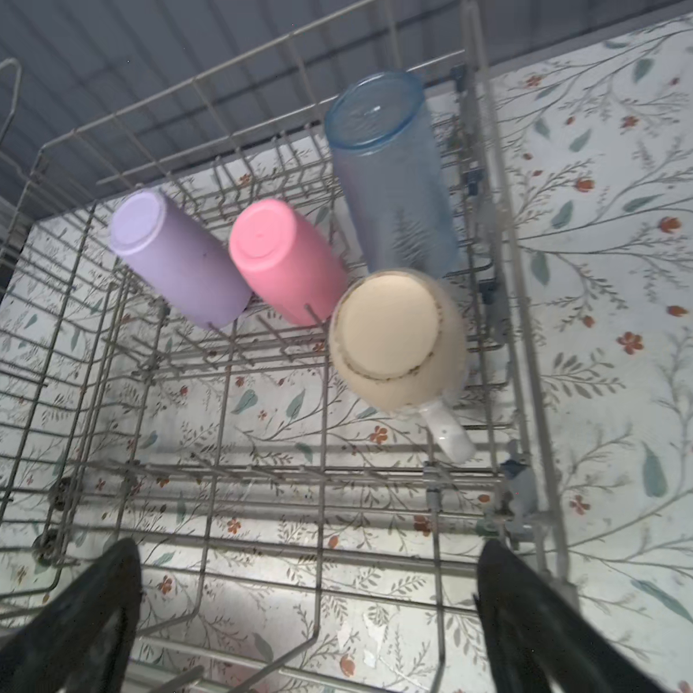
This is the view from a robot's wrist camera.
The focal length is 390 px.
(1) Judging by the camera image, is 'the gripper is not to the left of the lilac cup near (157, 239)' false or true?
Solution: true
(2) A tool is carried from the lilac cup near (157, 239) straight over to the pink cup near (292, 270). Does it head left or right in the picture?
Solution: right
(3) If the beige cup near (396, 330) were pushed sideways until it fit snugly against the pink cup near (292, 270), which way would it travel in the photo, left or right?
Solution: left
